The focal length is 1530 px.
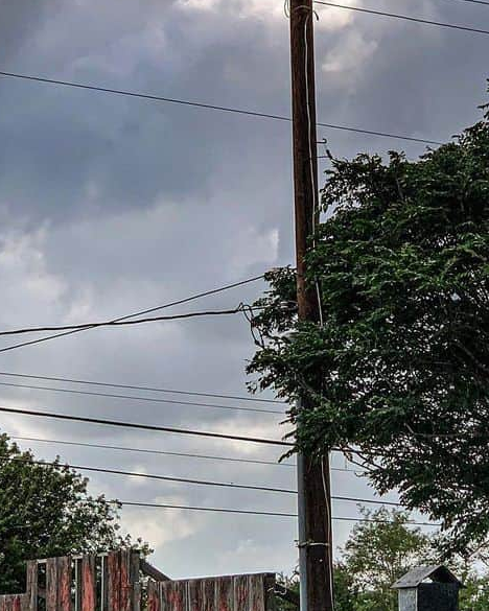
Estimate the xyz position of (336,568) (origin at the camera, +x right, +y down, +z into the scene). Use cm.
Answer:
(335, 955, 5511)

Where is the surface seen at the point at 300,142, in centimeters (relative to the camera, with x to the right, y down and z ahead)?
(60, -174, 1648)

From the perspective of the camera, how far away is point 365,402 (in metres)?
16.9

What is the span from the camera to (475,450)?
17533mm

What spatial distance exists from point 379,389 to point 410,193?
2294mm

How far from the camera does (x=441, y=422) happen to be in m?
17.4

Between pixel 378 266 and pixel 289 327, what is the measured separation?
3.19 metres

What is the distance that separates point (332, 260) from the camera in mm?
17107

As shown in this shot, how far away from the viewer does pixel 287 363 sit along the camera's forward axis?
55.8 ft

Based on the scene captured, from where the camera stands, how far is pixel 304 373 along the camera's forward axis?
55.6 ft

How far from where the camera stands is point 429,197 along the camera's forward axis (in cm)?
1668

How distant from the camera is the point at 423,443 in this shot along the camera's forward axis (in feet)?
57.2

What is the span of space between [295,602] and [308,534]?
17312mm

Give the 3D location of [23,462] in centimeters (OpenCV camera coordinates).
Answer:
(-742, 528, 5187)

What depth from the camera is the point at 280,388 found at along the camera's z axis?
57.1 feet

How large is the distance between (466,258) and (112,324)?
992 centimetres

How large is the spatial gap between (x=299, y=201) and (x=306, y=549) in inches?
149

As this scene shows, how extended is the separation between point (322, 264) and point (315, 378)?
129cm
